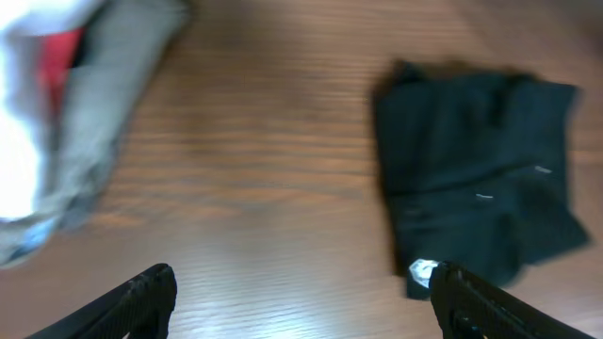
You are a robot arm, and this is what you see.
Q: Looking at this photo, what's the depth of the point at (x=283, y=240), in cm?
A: about 26.7 cm
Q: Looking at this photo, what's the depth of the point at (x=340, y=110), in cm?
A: about 28.5 cm
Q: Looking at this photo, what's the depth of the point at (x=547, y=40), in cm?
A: about 34.6 cm
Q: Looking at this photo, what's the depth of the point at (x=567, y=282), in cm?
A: about 33.4 cm
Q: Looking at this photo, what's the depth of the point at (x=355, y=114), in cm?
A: about 28.8 cm
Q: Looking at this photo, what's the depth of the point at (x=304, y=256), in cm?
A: about 27.0 cm
